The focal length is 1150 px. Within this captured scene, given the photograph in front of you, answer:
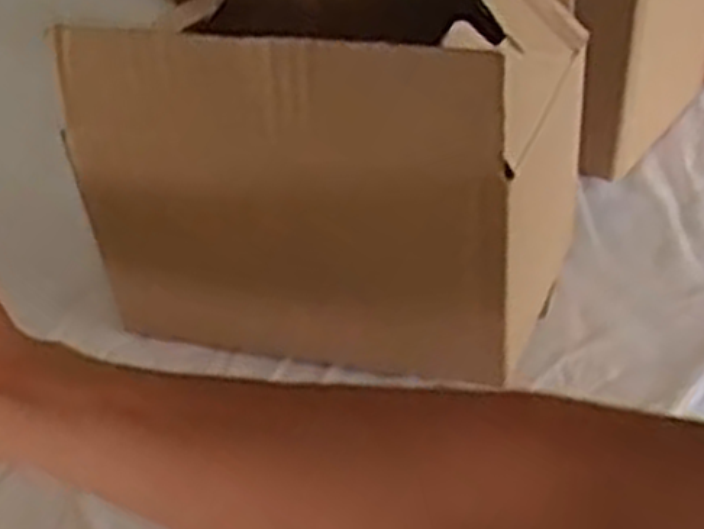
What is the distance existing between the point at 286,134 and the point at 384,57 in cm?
5.3

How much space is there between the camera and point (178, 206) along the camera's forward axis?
45.3 centimetres

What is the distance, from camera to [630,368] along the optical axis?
1.651ft

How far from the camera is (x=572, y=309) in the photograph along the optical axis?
1.743ft

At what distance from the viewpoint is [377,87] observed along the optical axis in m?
0.394

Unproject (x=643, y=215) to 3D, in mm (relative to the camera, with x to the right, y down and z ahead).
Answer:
(142, -24, 578)

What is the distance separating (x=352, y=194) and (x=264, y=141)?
3.8 centimetres

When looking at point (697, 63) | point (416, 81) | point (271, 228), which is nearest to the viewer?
point (416, 81)

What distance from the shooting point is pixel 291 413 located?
339mm

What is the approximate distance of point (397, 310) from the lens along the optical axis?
46.6cm

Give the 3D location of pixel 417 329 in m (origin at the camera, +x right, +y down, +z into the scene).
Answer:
(0.026, 0.026, 0.473)

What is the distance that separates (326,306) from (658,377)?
0.473 ft

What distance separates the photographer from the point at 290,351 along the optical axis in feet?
1.670

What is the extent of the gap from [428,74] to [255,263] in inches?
4.70

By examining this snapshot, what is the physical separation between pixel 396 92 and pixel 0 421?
0.170 m

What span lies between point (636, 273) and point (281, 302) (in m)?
0.178

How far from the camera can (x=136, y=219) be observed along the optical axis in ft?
1.523

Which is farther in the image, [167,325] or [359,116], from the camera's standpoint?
[167,325]

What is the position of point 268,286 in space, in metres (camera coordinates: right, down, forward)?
(-0.034, 0.009, 0.471)

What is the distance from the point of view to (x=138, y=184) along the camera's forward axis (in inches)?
17.75

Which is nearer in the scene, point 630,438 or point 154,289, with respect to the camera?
point 630,438

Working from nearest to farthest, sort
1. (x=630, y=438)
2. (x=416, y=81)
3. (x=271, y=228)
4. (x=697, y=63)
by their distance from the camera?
(x=630, y=438) < (x=416, y=81) < (x=271, y=228) < (x=697, y=63)

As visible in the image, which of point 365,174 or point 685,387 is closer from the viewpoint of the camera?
point 365,174
